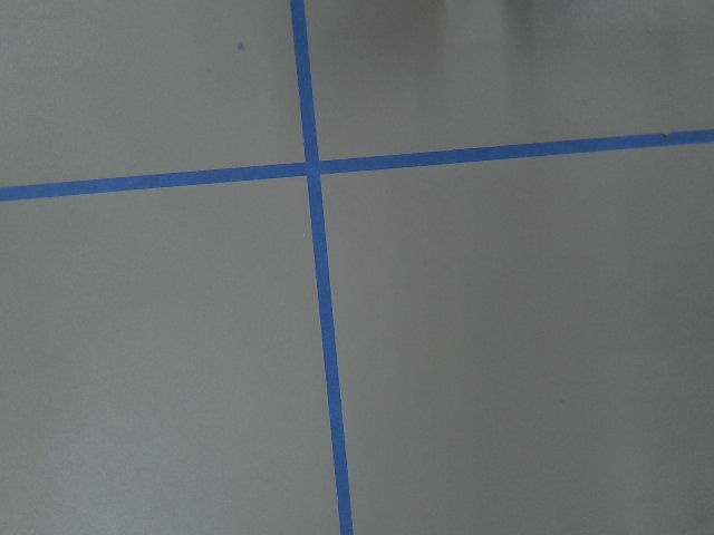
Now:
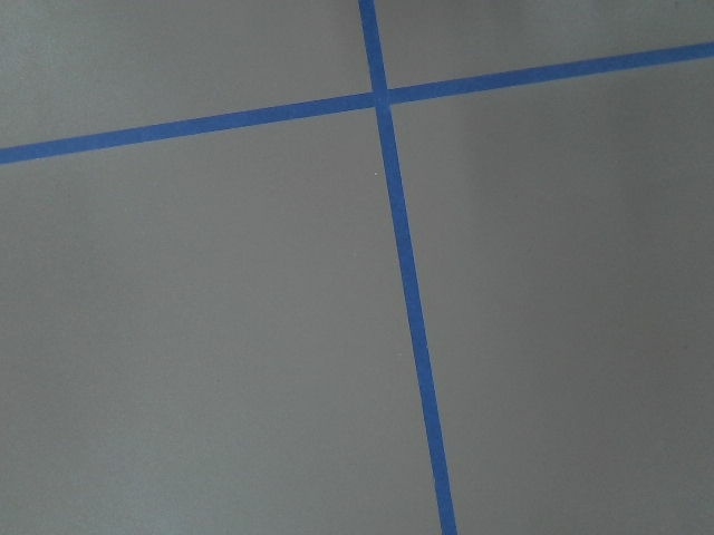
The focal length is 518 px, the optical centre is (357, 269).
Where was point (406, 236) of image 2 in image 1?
[327, 292]
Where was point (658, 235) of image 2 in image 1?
[549, 305]
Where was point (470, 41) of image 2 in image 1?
[396, 122]
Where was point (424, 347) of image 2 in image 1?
[337, 388]
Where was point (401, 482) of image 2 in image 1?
[309, 501]
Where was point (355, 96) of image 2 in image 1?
[289, 164]
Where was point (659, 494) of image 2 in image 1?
[531, 524]
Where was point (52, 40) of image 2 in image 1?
[16, 93]
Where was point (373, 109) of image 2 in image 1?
[304, 178]
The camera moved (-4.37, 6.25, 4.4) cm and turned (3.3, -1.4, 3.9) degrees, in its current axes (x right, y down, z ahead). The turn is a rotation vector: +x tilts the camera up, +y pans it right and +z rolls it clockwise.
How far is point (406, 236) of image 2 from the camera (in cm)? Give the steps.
Same point in image 1: (327, 292)
Lens distortion: small
Corrected for the turn = (327, 292) rotated by (-3.3, 1.4, -3.9) degrees = (342, 324)
Parallax in y = 324 - 236 = 88 px
Pixels from centre = 324 - 269 = 55 px
Depth = (focal length × move down - pixels from centre × move ahead) / parallax = (518 × 6.25 - 55 × 4.4) / 88 = (3237.5 - 242) / 88 = 2995.5 / 88 = 34.0 cm
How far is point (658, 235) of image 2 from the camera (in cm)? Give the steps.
Same point in image 1: (549, 305)
Lens distortion: small
Corrected for the turn = (549, 305) rotated by (-3.3, 1.4, -3.9) degrees = (568, 322)
Parallax in x = 568 - 658 = -90 px
Pixels from centre = 568 - 357 = 211 px
Depth = (focal length × move right - pixels from centre × move ahead) / parallax = (518 × (-4.37) - 211 × 4.4) / (-90) = (-2263.66 - 928.4) / (-90) = -3192.06 / (-90) = 35.5 cm
